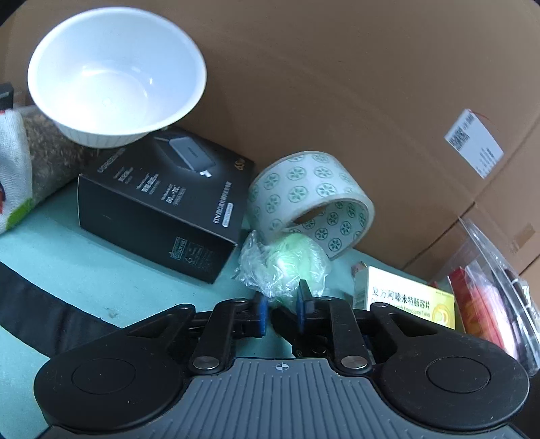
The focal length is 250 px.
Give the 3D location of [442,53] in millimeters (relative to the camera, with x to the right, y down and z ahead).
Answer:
(131, -141, 132)

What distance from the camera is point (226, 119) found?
0.187m

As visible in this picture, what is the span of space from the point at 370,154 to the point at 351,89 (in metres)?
0.060

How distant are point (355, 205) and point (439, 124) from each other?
11.2cm

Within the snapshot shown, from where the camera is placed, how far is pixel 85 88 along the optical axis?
0.109 m

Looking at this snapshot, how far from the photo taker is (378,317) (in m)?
0.088

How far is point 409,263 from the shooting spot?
29.9 centimetres

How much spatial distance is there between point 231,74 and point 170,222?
0.393 feet

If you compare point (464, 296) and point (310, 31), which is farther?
point (464, 296)

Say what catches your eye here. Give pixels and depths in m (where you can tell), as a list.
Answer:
- patterned pouch (20, 169)
- tilted white bowl (115, 71): 0.126 m
- yellow-white medicine box (402, 297): 0.185 m
- black charger box (162, 202): 0.126 m
- cardboard wall (338, 84): 0.164 m
- patterned tape roll (309, 199): 0.152 m

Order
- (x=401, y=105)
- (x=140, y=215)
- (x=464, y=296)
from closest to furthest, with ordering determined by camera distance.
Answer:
(x=140, y=215)
(x=401, y=105)
(x=464, y=296)

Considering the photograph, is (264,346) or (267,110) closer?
(264,346)

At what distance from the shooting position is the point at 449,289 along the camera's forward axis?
233mm

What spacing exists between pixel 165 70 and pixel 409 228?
280 millimetres

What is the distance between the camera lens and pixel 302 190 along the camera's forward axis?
15.5 centimetres

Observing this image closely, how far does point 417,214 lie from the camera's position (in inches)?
9.63

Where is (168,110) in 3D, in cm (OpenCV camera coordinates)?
(-6.5, -7.0, 12.7)

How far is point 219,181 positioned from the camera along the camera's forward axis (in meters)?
0.165
